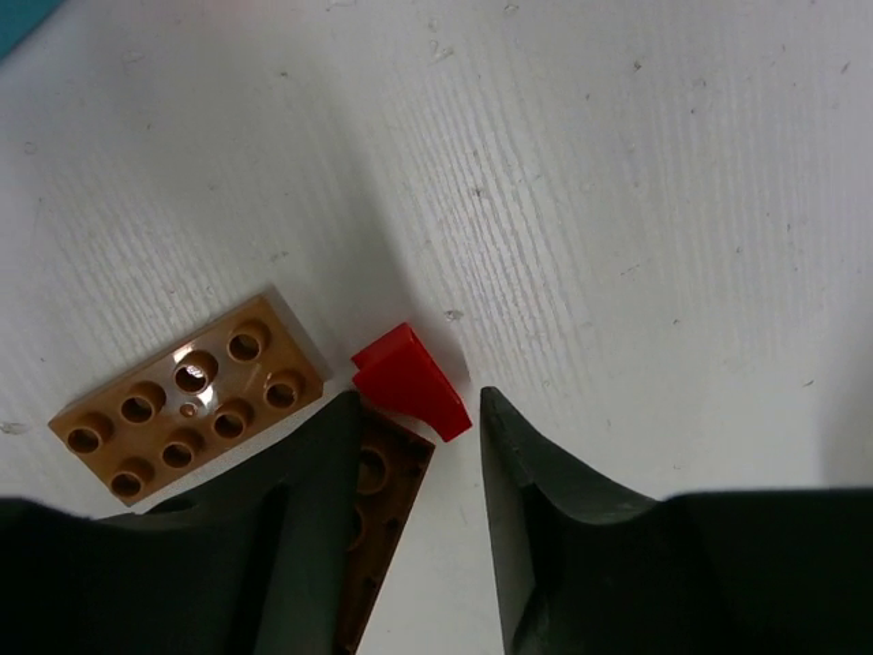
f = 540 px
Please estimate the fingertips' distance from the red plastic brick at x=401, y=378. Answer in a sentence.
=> The red plastic brick at x=401, y=378 is 9 mm away.
